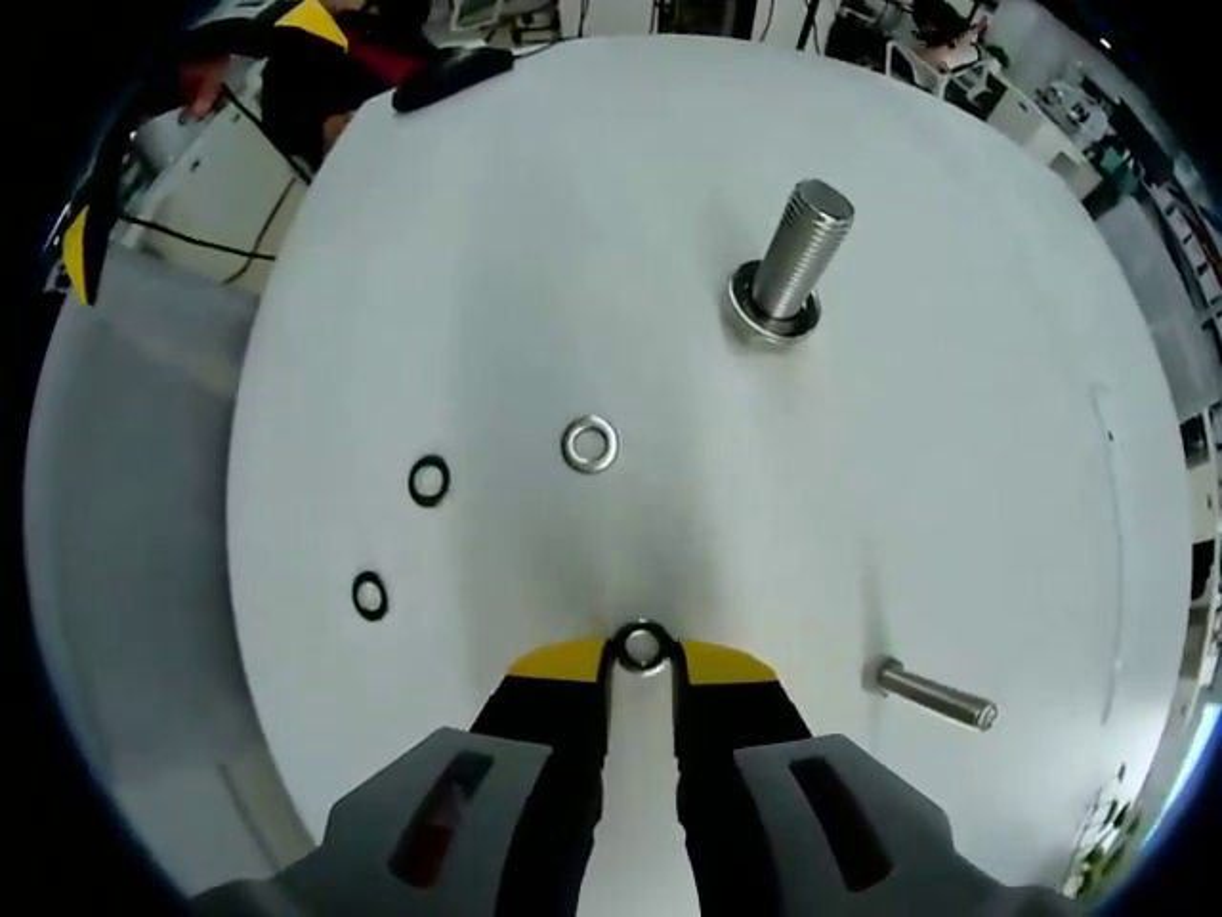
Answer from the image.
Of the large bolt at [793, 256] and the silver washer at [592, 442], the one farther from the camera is the silver washer.
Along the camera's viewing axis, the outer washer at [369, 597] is 0.126 metres out.
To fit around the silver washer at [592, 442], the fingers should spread 0.019 metres.
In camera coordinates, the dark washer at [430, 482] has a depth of 0.135 metres.
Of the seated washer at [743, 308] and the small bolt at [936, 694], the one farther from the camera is the seated washer.
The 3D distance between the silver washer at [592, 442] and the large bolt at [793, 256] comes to 0.089 metres.
